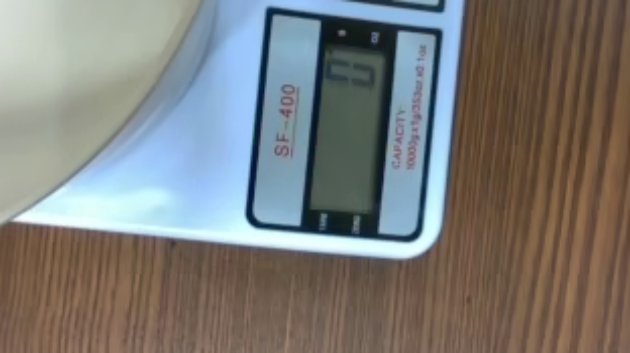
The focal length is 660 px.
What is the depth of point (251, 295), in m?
0.225
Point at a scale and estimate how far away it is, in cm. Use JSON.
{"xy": [291, 158], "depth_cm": 20.3}
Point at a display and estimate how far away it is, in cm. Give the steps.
Position in the image: (346, 158)
Endpoints: (342, 213), (358, 48)
Apparent span = √((358 - 342)² + (213 - 48)²) = 166 px
Physical span ≈ 5.1 cm
Distance from the camera = focal length · physical span / apparent span = 660 · 5.1 / 166 = 20.3 cm
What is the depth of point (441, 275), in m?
0.224
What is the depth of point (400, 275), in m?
0.224
